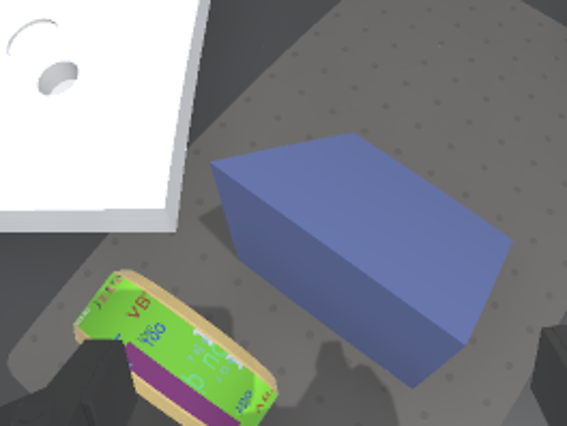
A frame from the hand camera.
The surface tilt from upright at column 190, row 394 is 58 deg.
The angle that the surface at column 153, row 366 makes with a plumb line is 80 deg.
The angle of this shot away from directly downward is 26 deg.
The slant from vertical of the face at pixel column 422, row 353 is 0 deg.
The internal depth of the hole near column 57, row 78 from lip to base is 18 millimetres.
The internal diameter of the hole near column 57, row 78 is 27 millimetres.
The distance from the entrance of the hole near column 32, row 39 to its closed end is 3 millimetres.
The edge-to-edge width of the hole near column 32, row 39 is 37 millimetres.
